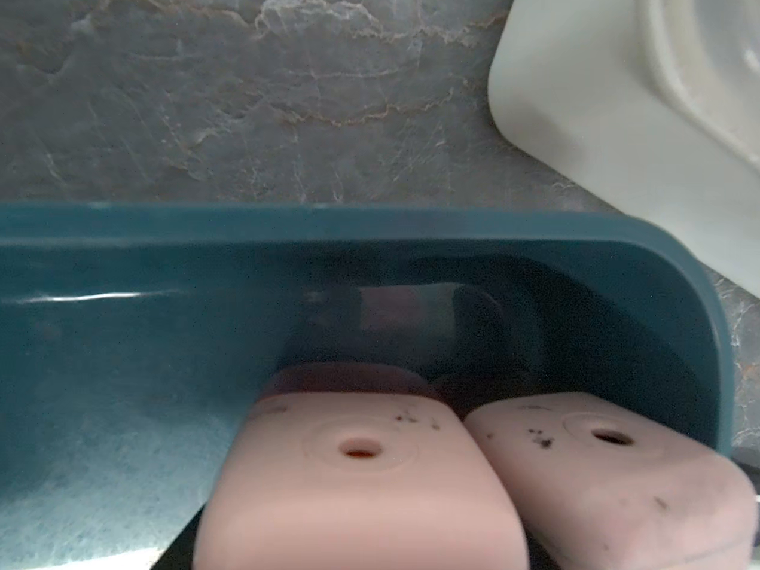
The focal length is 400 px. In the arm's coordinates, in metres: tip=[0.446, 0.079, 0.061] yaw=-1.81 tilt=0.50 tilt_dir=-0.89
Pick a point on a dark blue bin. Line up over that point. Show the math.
Dark blue bin: pixel (31, 358)
Where the gripper would land: (312, 451)
Gap right in the image ≈ -0.078 m
Gap up in the image ≈ 0.034 m
Image right, in the arm's axes = (cos(yaw), sin(yaw)) = (cos(-1.81), sin(-1.81)) = (-0.237, -0.972)
Image up, in the arm's axes = (-sin(yaw), cos(yaw)) = (0.972, -0.237)
Move = gap right * image right + gap up * image up = -0.078 * (-0.237, -0.972) + 0.034 * (0.972, -0.237) = (0.052, 0.068) m
New position = tip + move = (0.446, 0.079) + (0.052, 0.068) = (0.498, 0.147) m
Distance to move = sqrt(0.052^2 + 0.068^2) = 0.086 m
Lined up already (within 0.02 m)? 0.086 >= 0.02, so no
